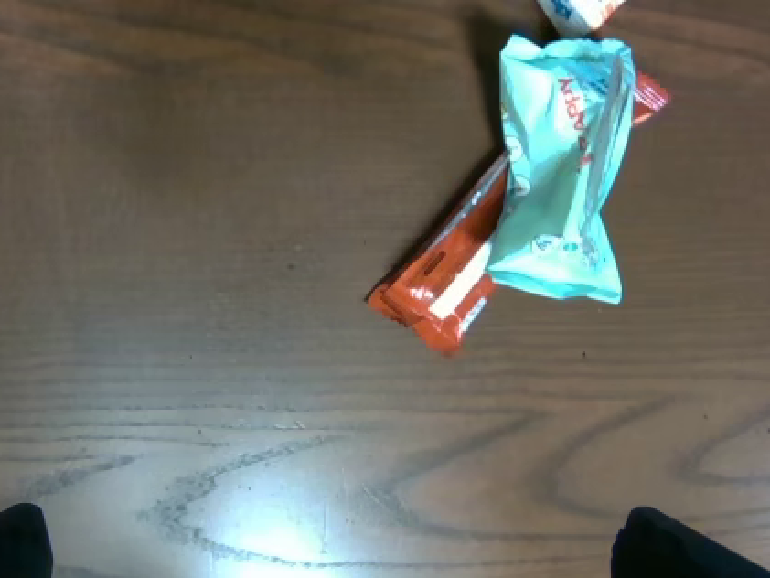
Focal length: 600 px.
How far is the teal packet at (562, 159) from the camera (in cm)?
28.5
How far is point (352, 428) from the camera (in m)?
0.313
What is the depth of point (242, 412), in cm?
30.0
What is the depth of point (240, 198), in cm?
28.7
